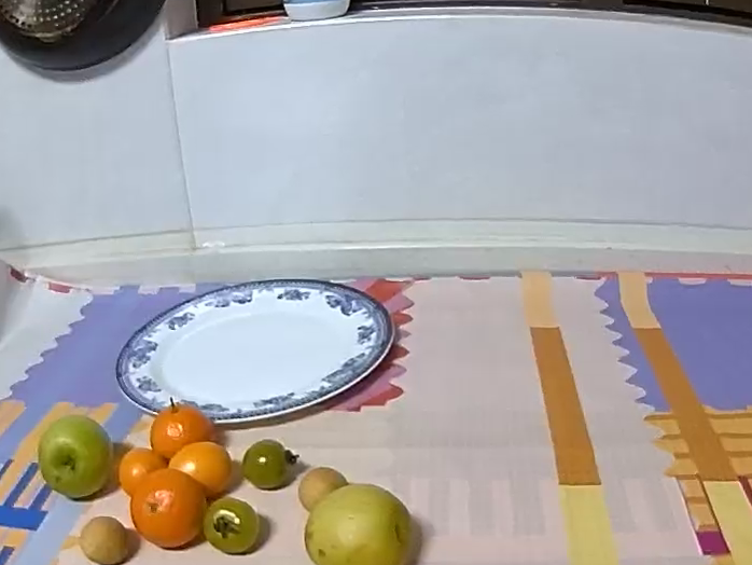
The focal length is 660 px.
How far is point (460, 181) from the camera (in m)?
0.564
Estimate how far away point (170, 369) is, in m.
0.494
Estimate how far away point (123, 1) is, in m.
0.455
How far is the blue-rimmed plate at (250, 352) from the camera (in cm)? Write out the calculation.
True size ~ 21.7 cm
Edge pixels: (117, 374), (392, 328)
Size in the image = sqrt((392 - 117)**2 + (374 - 328)**2) = 279 px
Distance = focal length * true size / size in the image = 660 * 21.7 / 279 = 51.3 cm
